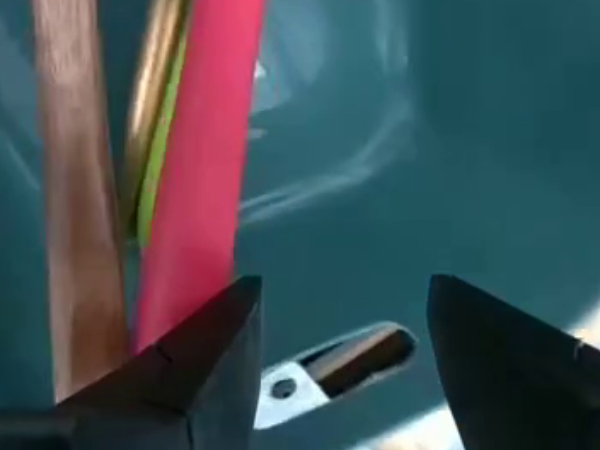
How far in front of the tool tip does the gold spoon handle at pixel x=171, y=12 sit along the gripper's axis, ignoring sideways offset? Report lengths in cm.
1.9 cm
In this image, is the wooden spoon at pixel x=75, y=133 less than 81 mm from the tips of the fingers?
Yes
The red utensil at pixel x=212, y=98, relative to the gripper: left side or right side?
Left
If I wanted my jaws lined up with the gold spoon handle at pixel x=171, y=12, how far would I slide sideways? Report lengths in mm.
Left: 34 mm
